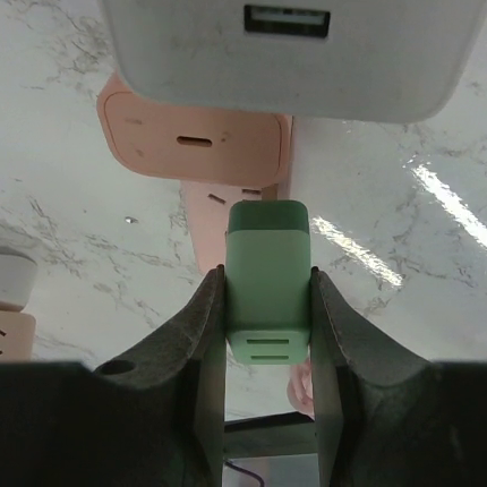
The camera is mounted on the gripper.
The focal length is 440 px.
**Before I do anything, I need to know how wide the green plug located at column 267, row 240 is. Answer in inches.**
1.0 in

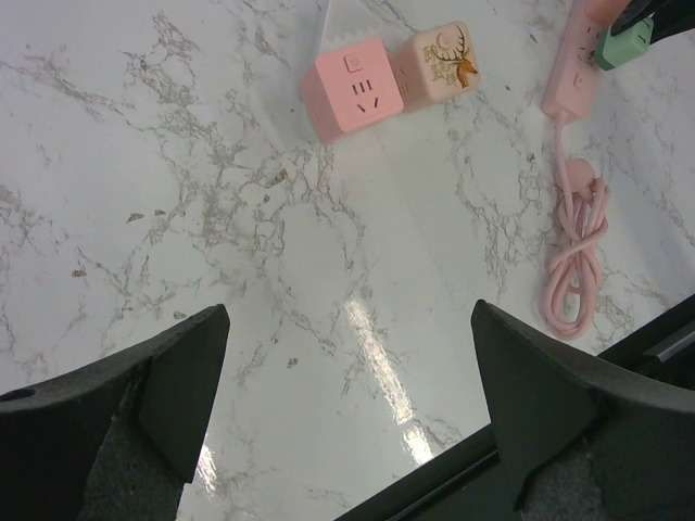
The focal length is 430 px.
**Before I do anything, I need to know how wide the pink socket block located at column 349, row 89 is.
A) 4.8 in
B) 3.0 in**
B)

